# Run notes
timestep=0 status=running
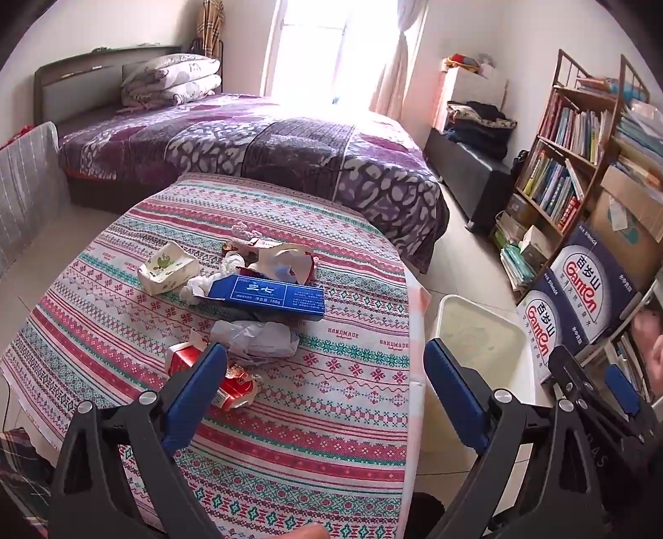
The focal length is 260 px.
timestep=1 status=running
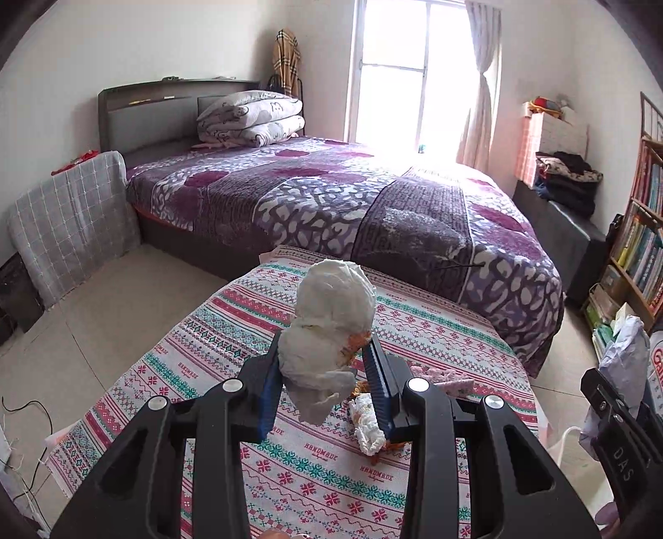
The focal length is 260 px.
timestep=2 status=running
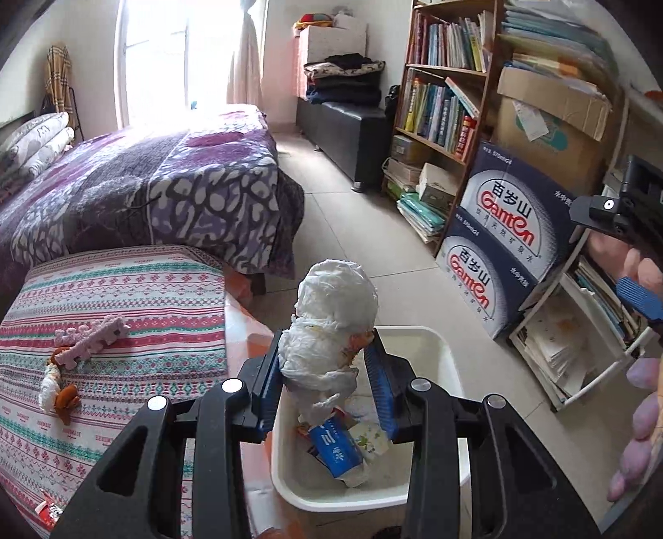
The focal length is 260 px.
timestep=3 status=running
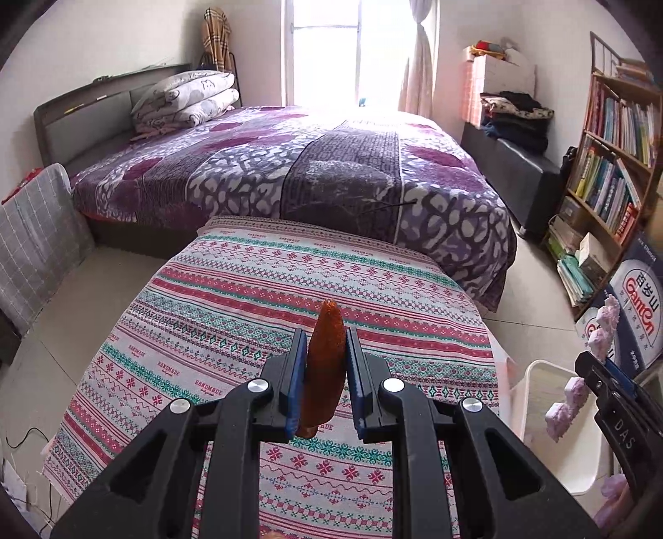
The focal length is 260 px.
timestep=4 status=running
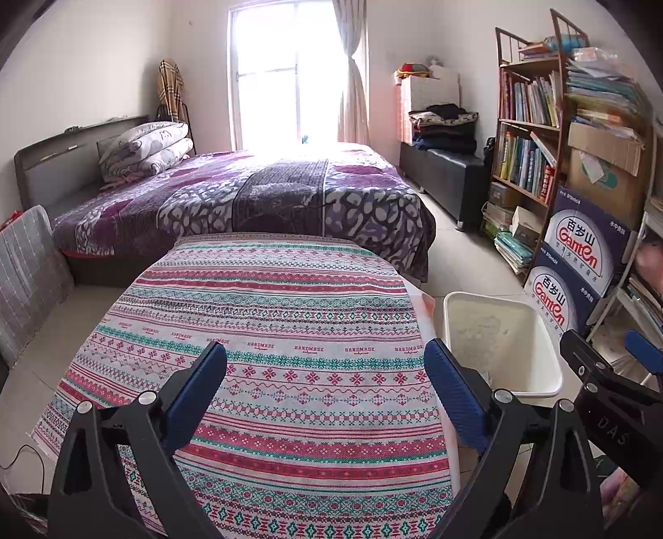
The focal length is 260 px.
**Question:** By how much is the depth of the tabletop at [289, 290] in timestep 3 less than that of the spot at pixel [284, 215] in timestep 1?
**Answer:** 24.2 cm

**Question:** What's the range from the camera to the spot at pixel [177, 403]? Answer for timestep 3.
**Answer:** About 5.9 cm

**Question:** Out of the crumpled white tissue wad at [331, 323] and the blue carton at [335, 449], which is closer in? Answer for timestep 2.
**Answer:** The crumpled white tissue wad

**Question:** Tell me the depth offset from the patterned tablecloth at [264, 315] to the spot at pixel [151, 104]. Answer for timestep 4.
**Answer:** About 130.1 cm

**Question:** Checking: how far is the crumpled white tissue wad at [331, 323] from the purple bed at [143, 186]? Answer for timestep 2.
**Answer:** About 53.7 cm

